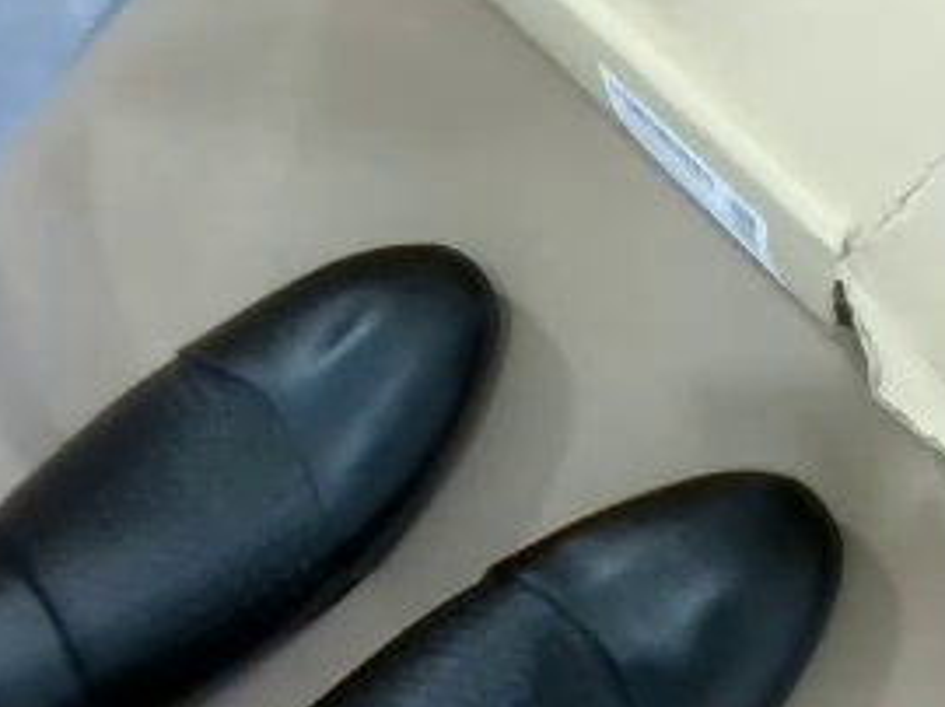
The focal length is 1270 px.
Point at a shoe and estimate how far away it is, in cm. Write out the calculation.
Position in the image: (257, 474)
Opposite edges: (35, 472), (202, 683)
Apparent span = √((202 − 35)² + (683 − 472)²) = 269 px
Real span ≈ 7.1 cm
Distance = focal length × real span / apparent span = 1270 × 7.1 / 269 = 33.5 cm
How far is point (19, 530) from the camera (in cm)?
31.8
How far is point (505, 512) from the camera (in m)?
0.356
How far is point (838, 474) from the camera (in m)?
0.327
